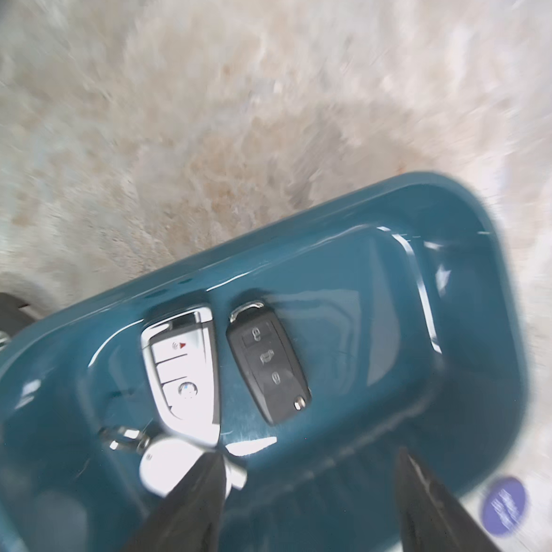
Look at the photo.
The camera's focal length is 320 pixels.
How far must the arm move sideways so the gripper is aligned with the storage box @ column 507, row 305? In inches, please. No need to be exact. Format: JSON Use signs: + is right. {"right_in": 4}
